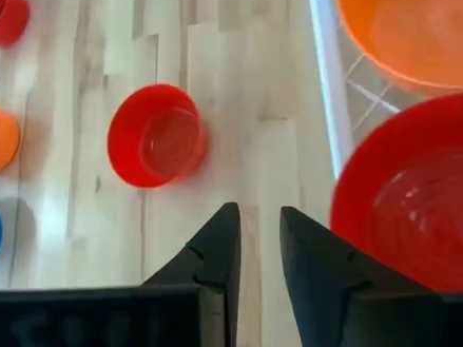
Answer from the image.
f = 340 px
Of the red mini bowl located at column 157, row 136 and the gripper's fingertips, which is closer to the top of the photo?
The red mini bowl located at column 157, row 136.
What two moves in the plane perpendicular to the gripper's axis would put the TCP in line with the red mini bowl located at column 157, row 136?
103mm left, then 61mm down.
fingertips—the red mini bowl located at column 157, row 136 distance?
333mm.
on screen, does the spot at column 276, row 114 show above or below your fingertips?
Above.
